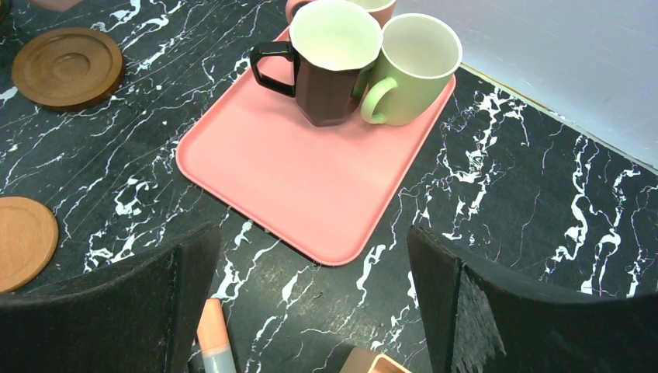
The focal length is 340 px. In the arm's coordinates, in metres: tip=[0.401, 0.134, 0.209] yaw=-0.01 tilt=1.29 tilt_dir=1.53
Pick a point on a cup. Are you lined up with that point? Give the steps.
Cup: pixel (332, 48)
Going straight down, the gripper lands at: (299, 288)
Offset right in the picture ~ 0.020 m
Offset up in the picture ~ 0.188 m
Picture right, in the arm's axes = (cos(yaw), sin(yaw)) = (cos(-0.01), sin(-0.01)) = (1.000, -0.010)
Picture up, in the arm's axes = (-sin(yaw), cos(yaw)) = (0.010, 1.000)
Move = offset right * picture right + offset up * picture up = 0.020 * (1.000, -0.010) + 0.188 * (0.010, 1.000) = (0.022, 0.188) m
Goal = tip + move = (0.401, 0.134) + (0.022, 0.188) = (0.423, 0.322) m
Distance to move = sqrt(0.022**2 + 0.188**2) = 0.189 m
Lined up (within 0.02 m)? 0.189 >= 0.02, so no
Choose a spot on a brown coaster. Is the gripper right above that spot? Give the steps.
Brown coaster: pixel (67, 70)
Going straight down, the gripper lands at: (299, 288)
Offset right in the picture ~ -0.267 m
Offset up in the picture ~ 0.232 m
Picture right, in the arm's axes = (cos(yaw), sin(yaw)) = (cos(-0.01), sin(-0.01)) = (1.000, -0.010)
Picture up, in the arm's axes = (-sin(yaw), cos(yaw)) = (0.010, 1.000)
Move = offset right * picture right + offset up * picture up = -0.267 * (1.000, -0.010) + 0.232 * (0.010, 1.000) = (-0.265, 0.235) m
Goal = tip + move = (0.401, 0.134) + (-0.265, 0.235) = (0.136, 0.369) m
Distance to move = sqrt((-0.265)**2 + 0.235**2) = 0.354 m
Lined up (within 0.02 m)? 0.354 >= 0.02, so no
